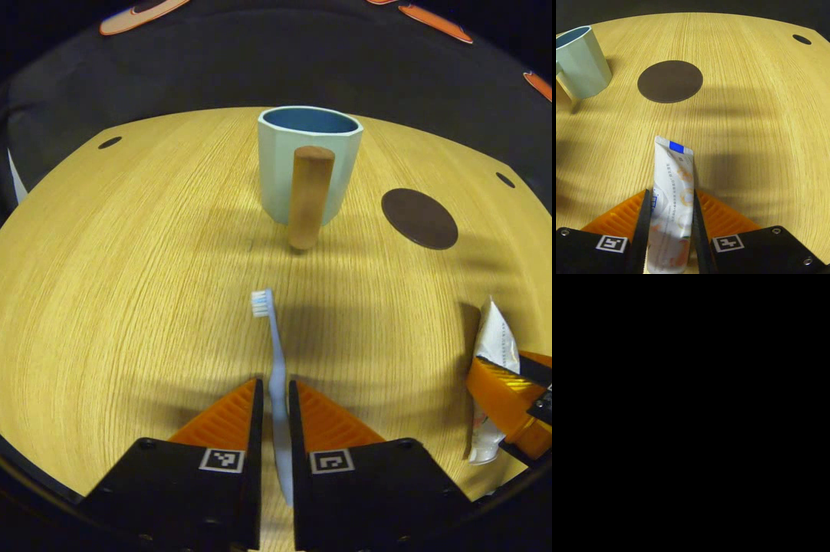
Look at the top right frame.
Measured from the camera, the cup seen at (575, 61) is 17.9 cm away.
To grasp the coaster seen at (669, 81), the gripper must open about 9.1 cm.
